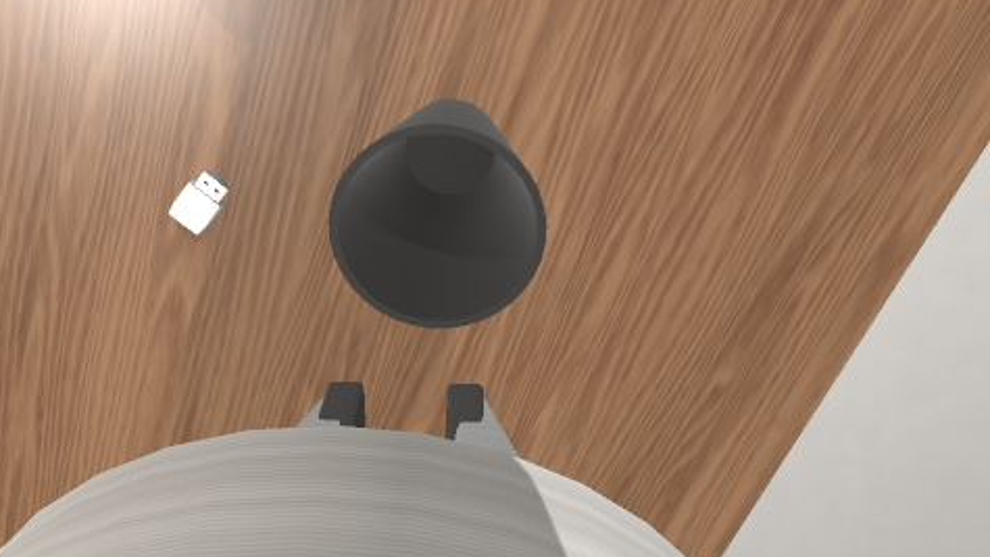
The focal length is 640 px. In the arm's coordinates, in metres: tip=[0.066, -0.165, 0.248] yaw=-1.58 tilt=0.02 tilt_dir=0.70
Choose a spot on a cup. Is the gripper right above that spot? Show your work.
Cup: at (438, 220)
Where the gripper would land: (450, 150)
Error right in the picture ≈ -0.004 m
Error up in the picture ≈ -0.024 m
Picture right, in the arm's axes = (cos(yaw), sin(yaw)) = (cos(-1.58), sin(-1.58)) = (-0.009, -1.000)
Picture up, in the arm's axes = (-sin(yaw), cos(yaw)) = (1.000, -0.009)
Move = error right × picture right + error up × picture up = -0.004 × (-0.009, -1.000) + (-0.024) × (1.000, -0.009) = (-0.024, 0.004) m
Goal = tip + move = (0.066, -0.165) + (-0.024, 0.004) = (0.042, -0.161) m
Length of the move = √((-0.024)² + 0.004²) = 0.024 m
Lined up (within 0.02 m)? 0.024 ≥ 0.02, so no
